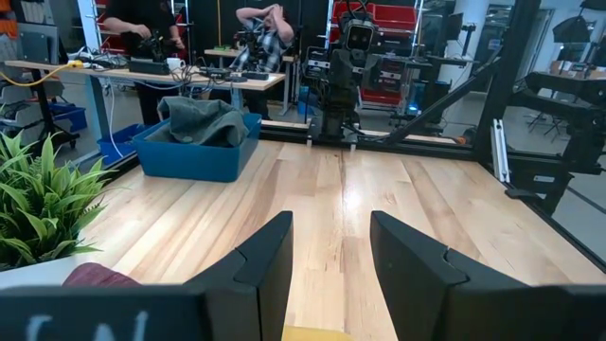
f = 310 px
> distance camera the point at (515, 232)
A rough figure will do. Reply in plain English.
It's about 47cm away.
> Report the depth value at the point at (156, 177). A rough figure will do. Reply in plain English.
Depth: 54cm.
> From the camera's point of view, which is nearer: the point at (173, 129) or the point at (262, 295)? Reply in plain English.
The point at (262, 295) is nearer the lens.
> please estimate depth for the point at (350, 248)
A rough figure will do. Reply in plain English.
The camera is 40cm from the point at (350, 248).
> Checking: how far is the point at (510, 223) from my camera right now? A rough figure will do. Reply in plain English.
I'd say 50cm.
